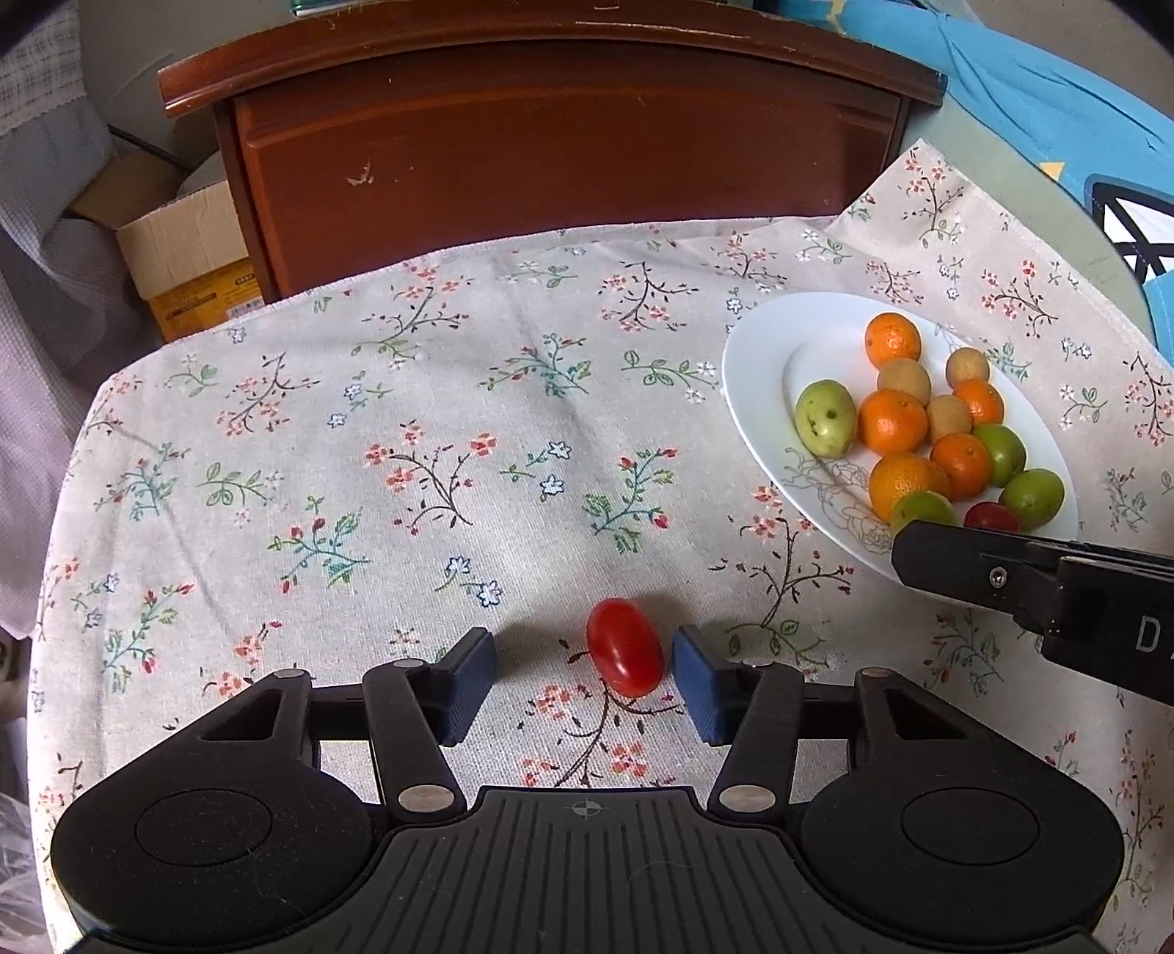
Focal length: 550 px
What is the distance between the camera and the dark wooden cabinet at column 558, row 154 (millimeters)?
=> Roughly 267 millimeters from the viewpoint.
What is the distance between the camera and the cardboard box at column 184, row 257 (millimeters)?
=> Roughly 314 millimeters from the viewpoint.
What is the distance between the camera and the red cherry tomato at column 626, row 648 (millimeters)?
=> Roughly 156 millimeters from the viewpoint.
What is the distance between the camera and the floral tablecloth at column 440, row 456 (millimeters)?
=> Roughly 216 millimeters from the viewpoint.
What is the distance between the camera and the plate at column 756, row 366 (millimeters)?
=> Roughly 243 millimeters from the viewpoint.
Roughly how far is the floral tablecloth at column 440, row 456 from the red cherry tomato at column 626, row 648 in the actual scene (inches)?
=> The distance is about 4.4 inches.
